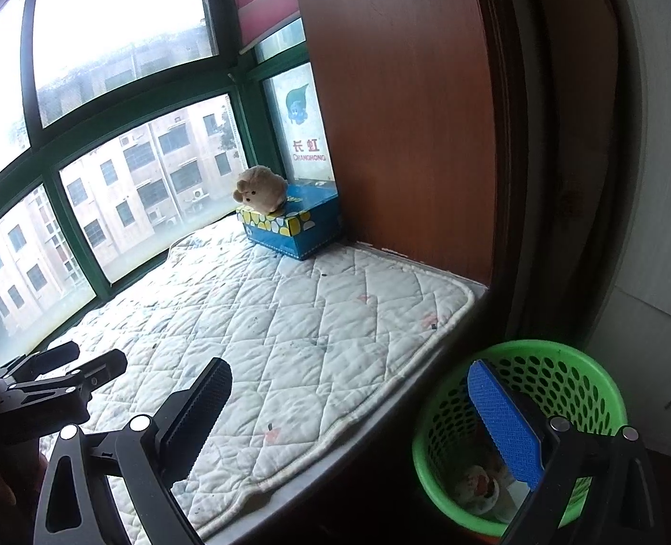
The estimated depth of the green basket seen at column 580, row 375 from the camera is 10.8 inches.
Seen from the camera, the point at column 529, row 499 lies at a depth of 1.5 inches.
Taking depth into account, the point at column 185, row 251 and the point at column 168, row 461 are 30.5 inches apart.
The point at column 168, row 461 lies at roughly 2.3 inches from the camera.
Measured from the camera, the point at column 170, row 365 is 15.4 inches away.
